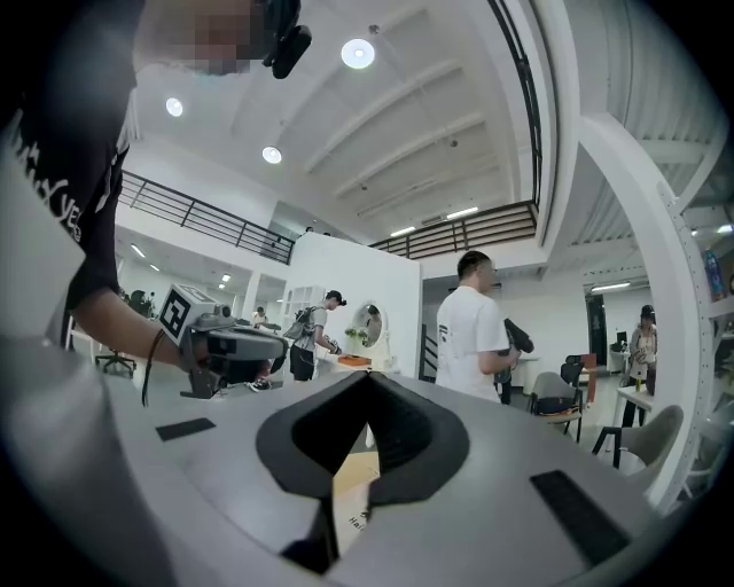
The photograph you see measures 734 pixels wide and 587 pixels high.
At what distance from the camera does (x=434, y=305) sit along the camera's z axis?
4468 mm

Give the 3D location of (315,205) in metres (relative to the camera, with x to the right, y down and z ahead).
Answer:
(-1.974, -3.012, 5.915)

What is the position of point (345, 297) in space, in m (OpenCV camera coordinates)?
(-0.389, 0.161, 2.811)

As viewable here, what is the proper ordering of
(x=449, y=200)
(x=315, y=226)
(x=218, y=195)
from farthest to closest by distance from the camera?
(x=315, y=226), (x=449, y=200), (x=218, y=195)

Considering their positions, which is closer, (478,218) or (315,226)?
(478,218)

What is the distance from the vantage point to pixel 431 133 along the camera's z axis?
3.515m

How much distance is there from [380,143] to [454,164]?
7.480 feet

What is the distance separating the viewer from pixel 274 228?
6131 millimetres

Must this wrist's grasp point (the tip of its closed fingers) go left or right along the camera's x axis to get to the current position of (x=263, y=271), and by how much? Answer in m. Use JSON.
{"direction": "left", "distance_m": 2.924}

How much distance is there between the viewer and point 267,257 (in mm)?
4792

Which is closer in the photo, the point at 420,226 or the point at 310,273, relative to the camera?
the point at 310,273

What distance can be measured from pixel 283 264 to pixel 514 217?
5.799 m

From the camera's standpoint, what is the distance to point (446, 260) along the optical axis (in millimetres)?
3341

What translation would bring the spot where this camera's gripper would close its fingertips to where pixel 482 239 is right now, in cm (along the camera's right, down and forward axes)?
(222.2, -101.0, 291.3)

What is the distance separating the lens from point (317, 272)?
3.638m

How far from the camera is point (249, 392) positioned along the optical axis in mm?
2095

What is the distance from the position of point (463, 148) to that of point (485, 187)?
66.03 inches

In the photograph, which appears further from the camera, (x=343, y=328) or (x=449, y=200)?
(x=449, y=200)

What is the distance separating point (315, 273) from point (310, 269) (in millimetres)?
316

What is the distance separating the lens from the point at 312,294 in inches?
118.52

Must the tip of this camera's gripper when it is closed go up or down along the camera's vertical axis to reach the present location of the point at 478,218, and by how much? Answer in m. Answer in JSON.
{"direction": "up", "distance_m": 1.502}

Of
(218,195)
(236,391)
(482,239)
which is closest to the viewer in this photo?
(236,391)

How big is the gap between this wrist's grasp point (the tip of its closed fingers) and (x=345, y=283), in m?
2.826

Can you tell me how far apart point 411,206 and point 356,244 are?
4593 mm

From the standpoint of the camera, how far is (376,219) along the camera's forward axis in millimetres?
7456

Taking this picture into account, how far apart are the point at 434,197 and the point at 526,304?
182.89 inches

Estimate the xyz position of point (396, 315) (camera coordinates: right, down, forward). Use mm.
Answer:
(329, 350, 2120)
